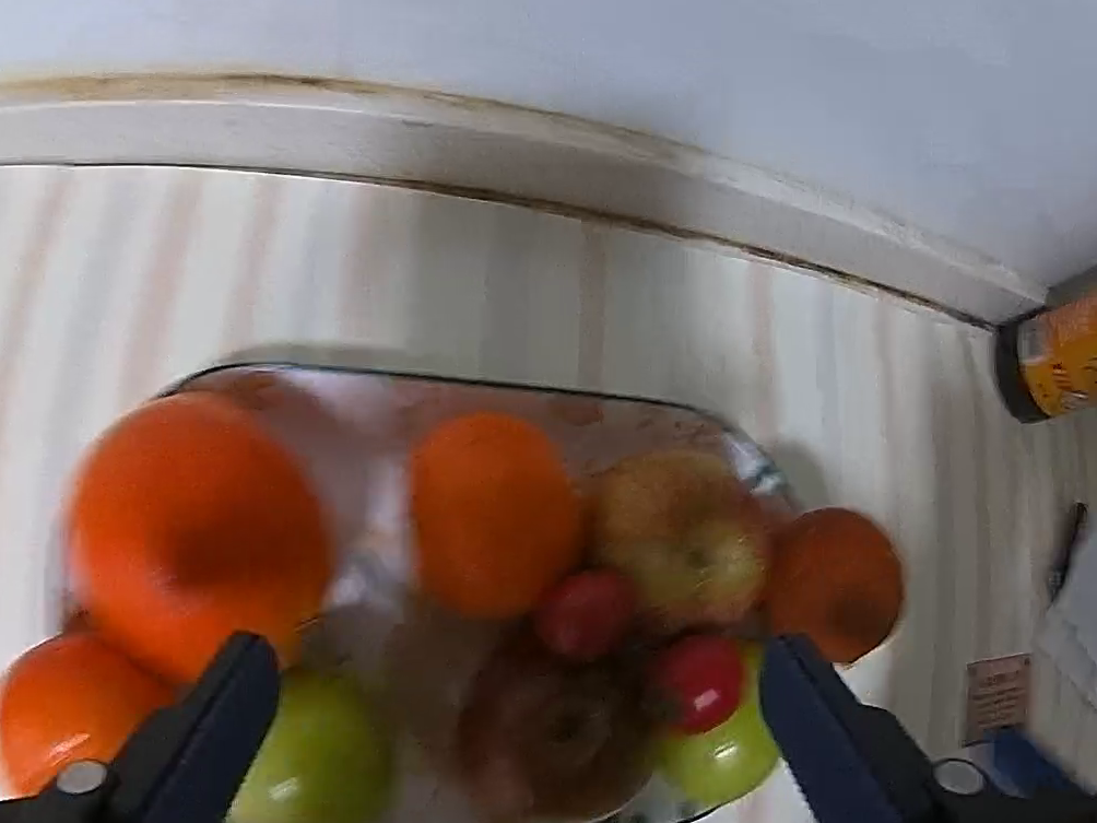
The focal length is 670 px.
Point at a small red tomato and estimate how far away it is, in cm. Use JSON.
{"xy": [587, 608], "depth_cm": 17.9}
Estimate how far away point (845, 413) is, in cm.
29.7
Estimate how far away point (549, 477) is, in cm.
18.7
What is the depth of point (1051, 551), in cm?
33.0
